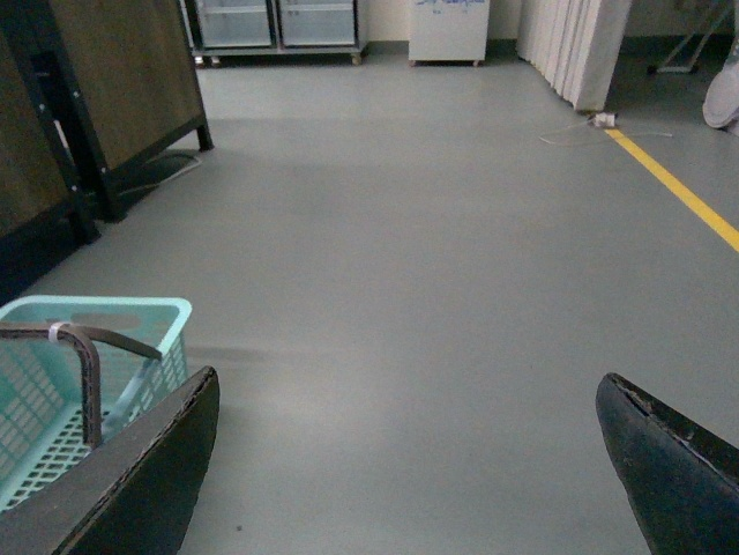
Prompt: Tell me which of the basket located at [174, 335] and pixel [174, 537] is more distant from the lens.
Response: The basket located at [174, 335].

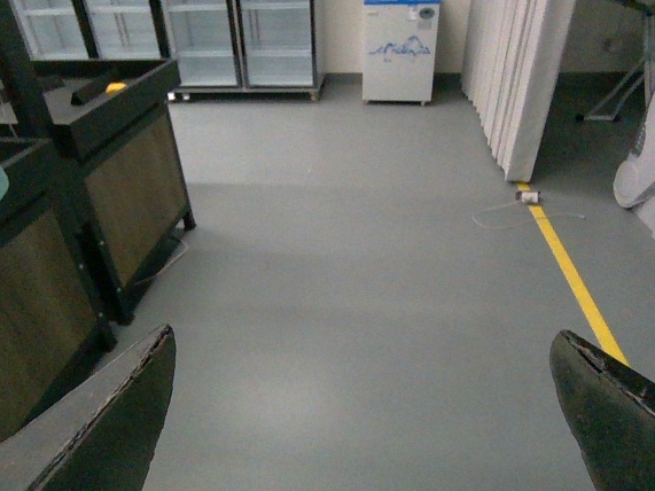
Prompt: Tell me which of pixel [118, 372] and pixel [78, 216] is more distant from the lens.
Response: Pixel [78, 216].

